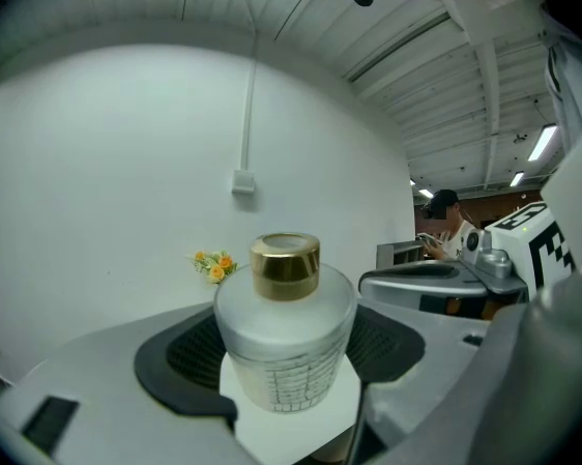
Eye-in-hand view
- distance from camera to the spot at (396, 161): 135.8 centimeters
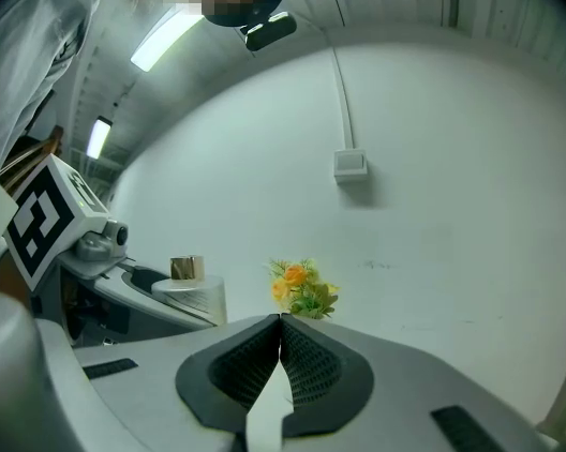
- distance from camera to the spot at (255, 163): 57.6 centimeters
